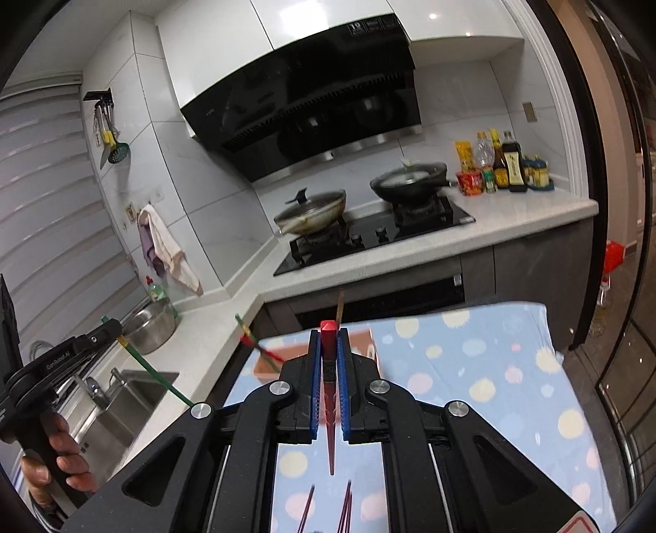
So how far away from us is the surface at [216, 257] in this picture?
A) 890 millimetres
B) 511 millimetres
C) 1549 millimetres
D) 294 millimetres
A

As seen in the photo, which lies farther from the camera: the surface at [192, 390] or the surface at [244, 81]?
A) the surface at [192, 390]
B) the surface at [244, 81]
B

Is the surface at [287, 60] or is the surface at [386, 131] the farther one from the camera?
A) the surface at [287, 60]
B) the surface at [386, 131]
B

Can you estimate how far the surface at [192, 390] is from the surface at [244, 81]?
A) 991 millimetres
B) 505 millimetres
A

Can you tell if the surface at [323, 85] is more than 1000 millimetres away from the camera?
A) No
B) Yes
A

What is the direct line distance between the surface at [287, 60] and the surface at [323, 85]?
A) 165 millimetres
B) 272 millimetres
C) 447 millimetres
D) 736 millimetres
A

At what distance from the camera does the surface at [183, 97] appear?
A) 720 millimetres
B) 409 millimetres
A

Find the real distance, not the image one, between the surface at [183, 97] and the surface at [216, 257].
A) 1155 millimetres
B) 1886 millimetres
C) 433 millimetres
D) 707 millimetres
D

